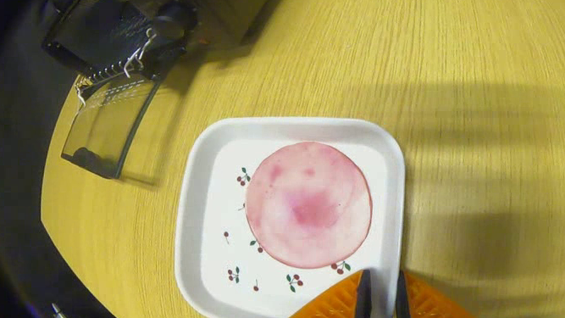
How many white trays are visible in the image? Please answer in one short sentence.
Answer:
There is one white tray.
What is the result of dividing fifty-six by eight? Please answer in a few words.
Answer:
The result is seven.
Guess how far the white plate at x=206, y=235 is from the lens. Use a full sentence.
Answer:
The distance from the camera to the white plate at x=206, y=235 is 21 centimetres.
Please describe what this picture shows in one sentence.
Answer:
A round, pink item resembling a slice of ham lies on a white tray with a cherry-like pattern, with a black appliance with an open glass door nearby and an orange and black gripper at the lower edge.
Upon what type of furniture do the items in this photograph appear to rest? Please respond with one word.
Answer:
Table
